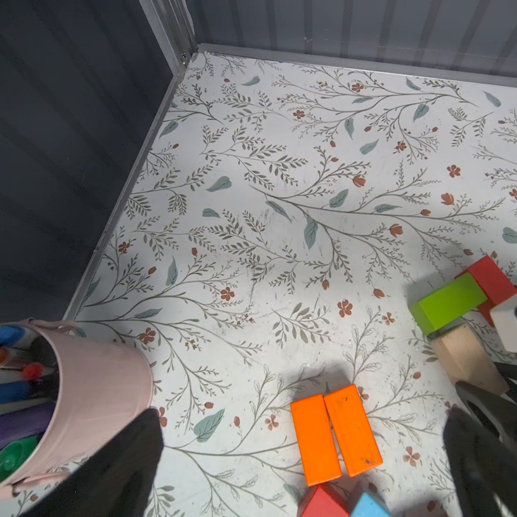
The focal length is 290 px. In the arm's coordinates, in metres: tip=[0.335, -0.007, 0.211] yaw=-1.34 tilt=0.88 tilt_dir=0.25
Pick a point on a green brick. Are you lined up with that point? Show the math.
Green brick: pixel (460, 297)
Spot straight below the gripper: (306, 404)
Offset right in the picture ≈ 0.147 m
Offset up in the picture ≈ 0.086 m
Picture right, in the arm's axes = (cos(yaw), sin(yaw)) = (cos(-1.34), sin(-1.34)) = (0.229, -0.973)
Picture up, in the arm's axes = (-sin(yaw), cos(yaw)) = (0.973, 0.229)
Move = offset right × picture right + offset up × picture up = 0.147 × (0.229, -0.973) + 0.086 × (0.973, 0.229) = (0.117, -0.123) m
Goal = tip + move = (0.335, -0.007) + (0.117, -0.123) = (0.452, -0.130) m
Length of the move = √(0.117² + (-0.123)²) = 0.170 m
Lined up (within 0.02 m)? 0.170 ≥ 0.02, so no
